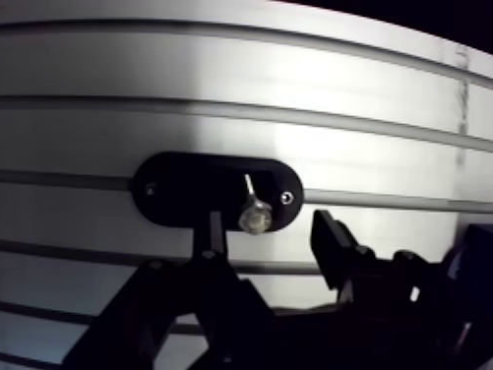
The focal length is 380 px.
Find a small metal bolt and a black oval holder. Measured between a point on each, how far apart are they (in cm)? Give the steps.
Small metal bolt: at (287, 197), depth ≈ 22.9 cm
Black oval holder: at (188, 184), depth ≈ 22.2 cm
Difference across the image ≈ 6.1 cm
Depth difference = 22.9 − 22.2 = 0.7 cm
Straight-line distance = √(difference across the image² + depth difference²) = √(6.1² + 0.7²) = 6.1 cm
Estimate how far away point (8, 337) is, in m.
0.251
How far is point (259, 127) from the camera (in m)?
0.228
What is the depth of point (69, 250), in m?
0.244
